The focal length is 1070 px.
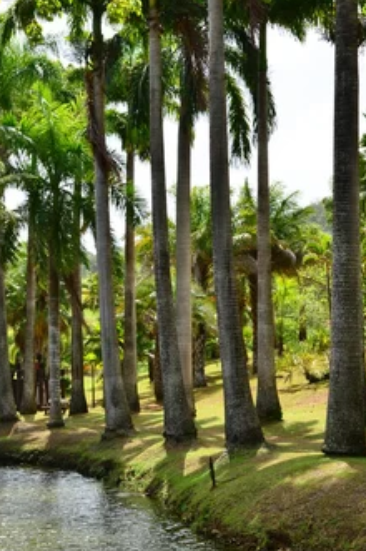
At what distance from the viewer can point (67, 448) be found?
3486 cm

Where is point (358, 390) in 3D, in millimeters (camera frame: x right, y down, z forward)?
(3375, 2210, 20680)

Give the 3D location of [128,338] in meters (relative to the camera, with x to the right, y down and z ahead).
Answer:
(-2.18, 2.55, 43.11)

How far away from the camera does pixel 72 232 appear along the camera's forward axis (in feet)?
131

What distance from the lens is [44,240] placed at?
3967 cm

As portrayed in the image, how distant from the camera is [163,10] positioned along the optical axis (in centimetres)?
3115

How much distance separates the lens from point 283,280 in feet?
202

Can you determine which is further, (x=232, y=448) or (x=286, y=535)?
(x=232, y=448)

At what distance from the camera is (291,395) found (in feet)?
155

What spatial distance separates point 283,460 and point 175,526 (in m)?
2.62

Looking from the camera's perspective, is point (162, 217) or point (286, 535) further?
point (162, 217)

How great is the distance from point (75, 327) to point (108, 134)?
8.56 m

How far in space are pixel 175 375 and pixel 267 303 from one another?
4.72 meters

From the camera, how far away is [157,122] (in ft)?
99.5

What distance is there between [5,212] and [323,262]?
2714 centimetres

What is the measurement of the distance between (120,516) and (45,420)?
21.7 metres

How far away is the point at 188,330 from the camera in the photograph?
3320 centimetres

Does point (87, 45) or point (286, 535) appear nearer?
point (286, 535)

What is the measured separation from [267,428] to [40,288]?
91.5ft

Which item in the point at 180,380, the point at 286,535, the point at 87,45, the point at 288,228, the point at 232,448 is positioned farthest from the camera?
the point at 288,228

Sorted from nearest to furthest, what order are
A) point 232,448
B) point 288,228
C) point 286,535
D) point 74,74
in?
point 286,535, point 232,448, point 74,74, point 288,228

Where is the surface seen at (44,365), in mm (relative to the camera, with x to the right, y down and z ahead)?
(-8362, 5408, 64194)

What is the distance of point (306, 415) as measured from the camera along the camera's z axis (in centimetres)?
3677
